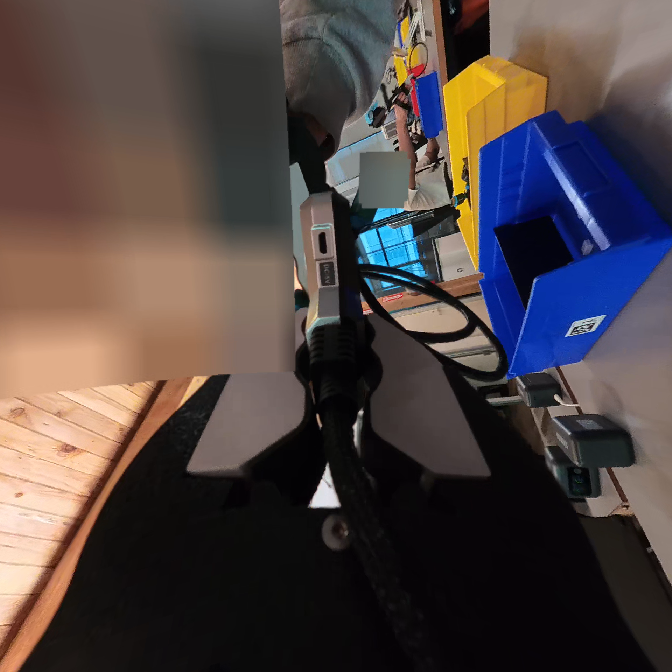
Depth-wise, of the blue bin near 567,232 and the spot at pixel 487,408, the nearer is the spot at pixel 487,408.
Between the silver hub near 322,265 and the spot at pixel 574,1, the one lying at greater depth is the spot at pixel 574,1.
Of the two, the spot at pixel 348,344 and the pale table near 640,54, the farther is the pale table near 640,54.
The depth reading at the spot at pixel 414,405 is 7.9 centimeters.
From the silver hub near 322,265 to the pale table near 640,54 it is 34.7 centimeters.
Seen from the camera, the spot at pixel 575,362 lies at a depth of 43.2 centimeters.
